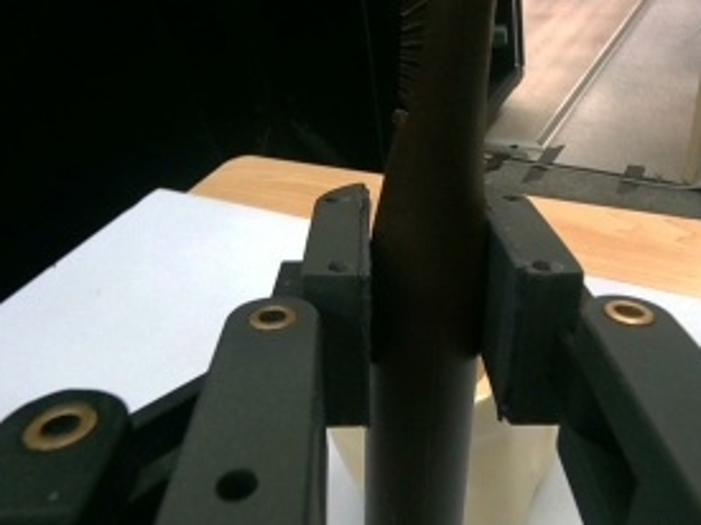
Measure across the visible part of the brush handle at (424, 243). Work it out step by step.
Physical size ≈ 1.8 cm
Opposite edges: (373, 241), (482, 246)
Apparent size = √((482 − 373)² + (246 − 241)²) = 109 px
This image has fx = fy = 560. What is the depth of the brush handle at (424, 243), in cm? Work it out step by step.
Depth = focal length × physical size / apparent size = 560 × 1.8 / 109 = 9.2 cm
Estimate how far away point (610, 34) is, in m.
2.328
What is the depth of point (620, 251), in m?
0.390
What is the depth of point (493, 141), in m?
1.830
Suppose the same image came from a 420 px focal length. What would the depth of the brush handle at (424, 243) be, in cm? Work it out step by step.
Depth = focal length × physical size / apparent size = 420 × 1.8 / 109 = 6.9 cm
